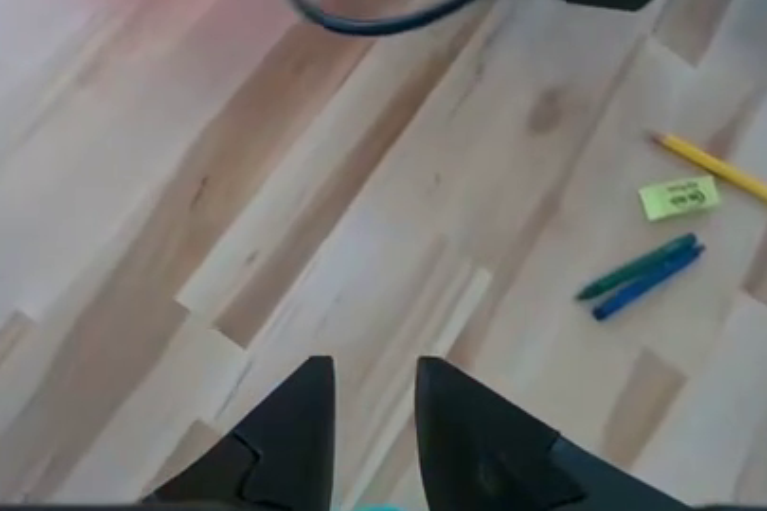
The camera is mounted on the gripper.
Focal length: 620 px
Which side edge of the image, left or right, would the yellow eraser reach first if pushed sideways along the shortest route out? right
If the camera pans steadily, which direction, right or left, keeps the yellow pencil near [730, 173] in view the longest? right
